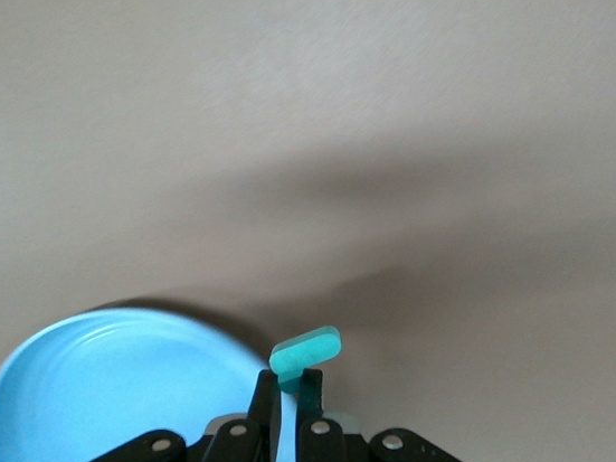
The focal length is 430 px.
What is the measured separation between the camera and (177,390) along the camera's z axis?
0.267m

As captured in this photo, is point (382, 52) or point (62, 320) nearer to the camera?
point (382, 52)

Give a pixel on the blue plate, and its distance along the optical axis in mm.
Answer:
[88,394], 273 mm

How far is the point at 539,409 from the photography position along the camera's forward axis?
256 millimetres

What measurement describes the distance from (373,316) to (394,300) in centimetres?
1.5

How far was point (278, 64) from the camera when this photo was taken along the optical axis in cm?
22.0

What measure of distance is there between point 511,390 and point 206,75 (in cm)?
25.0

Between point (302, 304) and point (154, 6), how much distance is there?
0.176 metres

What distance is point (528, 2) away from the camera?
0.203 metres

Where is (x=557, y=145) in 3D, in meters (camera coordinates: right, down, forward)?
(0.128, -0.044, 0.218)

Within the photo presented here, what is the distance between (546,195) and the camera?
22.5cm

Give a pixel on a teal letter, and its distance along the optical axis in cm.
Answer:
[305, 352], 15.1 cm

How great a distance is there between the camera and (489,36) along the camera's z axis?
0.209 m

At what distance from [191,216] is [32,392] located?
15.1cm

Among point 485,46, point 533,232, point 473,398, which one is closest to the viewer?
point 485,46

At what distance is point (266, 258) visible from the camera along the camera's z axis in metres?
0.247

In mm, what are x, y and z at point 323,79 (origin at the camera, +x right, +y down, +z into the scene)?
(8, -77, 220)

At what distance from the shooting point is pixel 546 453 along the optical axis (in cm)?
26.3

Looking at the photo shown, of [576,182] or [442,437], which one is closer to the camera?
[576,182]
